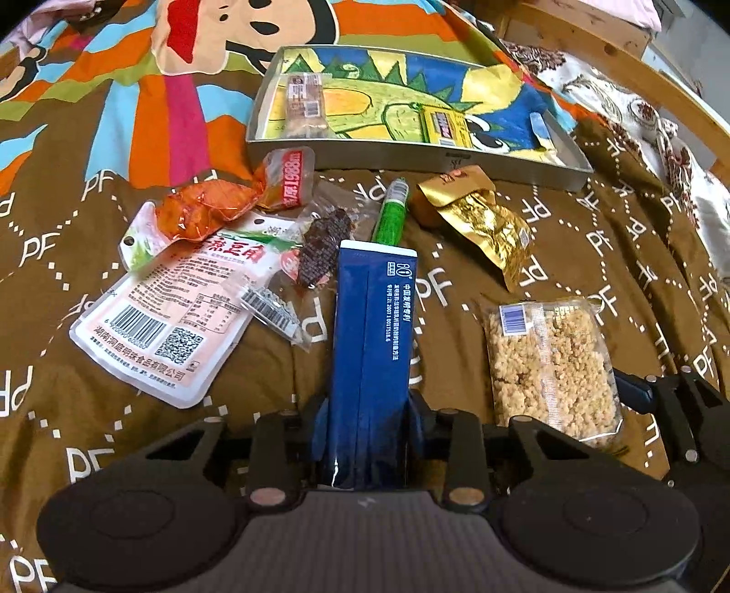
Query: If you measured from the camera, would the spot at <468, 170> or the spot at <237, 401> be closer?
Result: spot at <237, 401>
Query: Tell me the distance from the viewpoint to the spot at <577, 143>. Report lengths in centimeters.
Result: 35.3
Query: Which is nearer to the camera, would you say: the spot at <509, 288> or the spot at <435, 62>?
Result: spot at <509, 288>
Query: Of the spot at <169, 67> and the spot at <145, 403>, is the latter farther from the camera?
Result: No
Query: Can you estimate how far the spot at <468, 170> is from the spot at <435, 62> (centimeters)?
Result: 30.1
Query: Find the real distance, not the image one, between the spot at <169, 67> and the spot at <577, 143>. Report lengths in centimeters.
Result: 53.5
